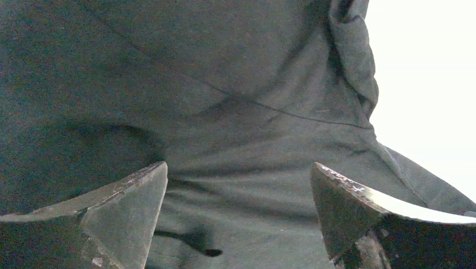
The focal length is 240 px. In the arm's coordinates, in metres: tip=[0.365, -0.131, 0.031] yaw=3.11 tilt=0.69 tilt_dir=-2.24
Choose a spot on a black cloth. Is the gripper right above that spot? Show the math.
Black cloth: pixel (222, 87)
Where the gripper would land: (219, 152)
Gap right in the picture: about 0.004 m
Gap up in the picture: about 0.045 m
Picture right, in the arm's axes = (cos(yaw), sin(yaw)) = (cos(3.11), sin(3.11)) = (-1.000, 0.032)
Picture up, in the arm's axes = (-sin(yaw), cos(yaw)) = (-0.032, -1.000)
Move = gap right * picture right + gap up * picture up = 0.004 * (-1.000, 0.032) + 0.045 * (-0.032, -1.000) = (-0.005, -0.045) m
New position = tip + move = (0.365, -0.131) + (-0.005, -0.045) = (0.360, -0.176) m
Length of the move = sqrt((-0.005)^2 + (-0.045)^2) = 0.045 m
Lined up (within 0.02 m)? 0.045 >= 0.02, so no
